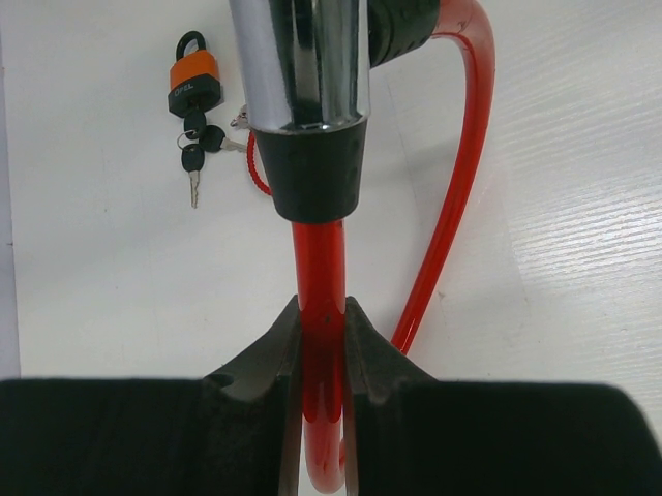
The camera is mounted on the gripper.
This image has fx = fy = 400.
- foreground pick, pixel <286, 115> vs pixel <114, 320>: pixel <286, 115>
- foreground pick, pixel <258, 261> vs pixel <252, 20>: pixel <252, 20>
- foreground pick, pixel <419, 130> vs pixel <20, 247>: pixel <419, 130>
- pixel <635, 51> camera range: 20.9cm
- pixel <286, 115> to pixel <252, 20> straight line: 1.6cm
